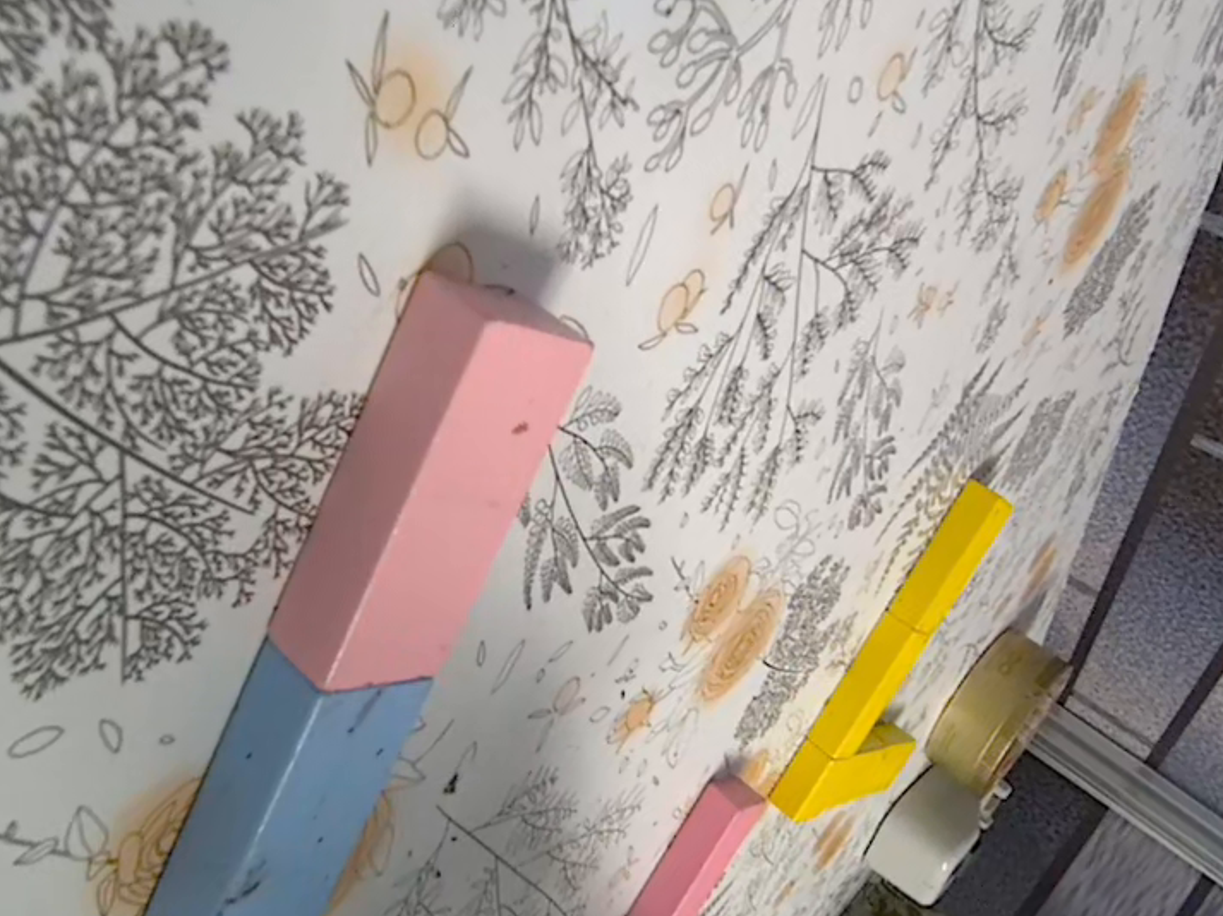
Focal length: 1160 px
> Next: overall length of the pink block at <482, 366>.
0.061 m
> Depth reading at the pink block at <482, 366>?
0.163 m
